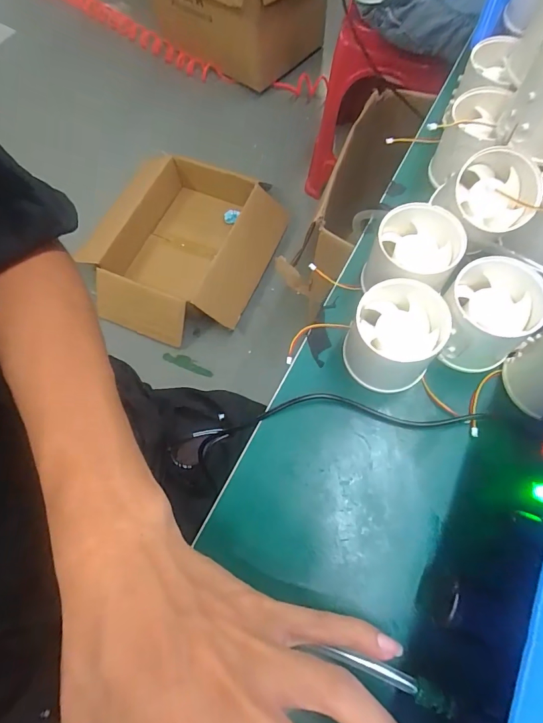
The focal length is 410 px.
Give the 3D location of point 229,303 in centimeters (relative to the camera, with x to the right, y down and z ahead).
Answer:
(-10.9, -15.1, 105.7)

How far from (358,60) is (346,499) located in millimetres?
994

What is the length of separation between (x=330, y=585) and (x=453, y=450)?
0.355 feet

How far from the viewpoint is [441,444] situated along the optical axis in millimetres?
252

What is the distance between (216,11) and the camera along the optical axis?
1.207m

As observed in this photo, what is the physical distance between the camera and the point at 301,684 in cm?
16.6

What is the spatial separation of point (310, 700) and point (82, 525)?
12.1 cm

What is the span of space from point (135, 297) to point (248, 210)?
0.394 m

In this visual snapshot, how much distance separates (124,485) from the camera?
7.92 inches

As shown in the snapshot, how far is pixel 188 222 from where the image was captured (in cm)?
121.4

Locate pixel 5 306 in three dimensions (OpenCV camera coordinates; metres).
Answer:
(-0.158, -0.033, 0.242)

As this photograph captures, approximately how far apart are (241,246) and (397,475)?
0.960 metres

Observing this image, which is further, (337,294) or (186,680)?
(337,294)

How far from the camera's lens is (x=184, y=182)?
124.1cm

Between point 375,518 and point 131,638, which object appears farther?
point 375,518

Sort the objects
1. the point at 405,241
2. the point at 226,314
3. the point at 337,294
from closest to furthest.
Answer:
the point at 405,241, the point at 337,294, the point at 226,314

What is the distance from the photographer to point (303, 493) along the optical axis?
24.5 cm

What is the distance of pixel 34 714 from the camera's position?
0.987 ft

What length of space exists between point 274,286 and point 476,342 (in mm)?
916

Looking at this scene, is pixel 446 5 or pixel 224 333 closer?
pixel 446 5

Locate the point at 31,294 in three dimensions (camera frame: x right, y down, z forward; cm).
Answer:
(-14.9, -4.2, 25.3)

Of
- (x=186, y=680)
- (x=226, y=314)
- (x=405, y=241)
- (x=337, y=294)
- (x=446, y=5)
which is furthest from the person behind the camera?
(x=226, y=314)

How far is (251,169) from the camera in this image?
1495mm
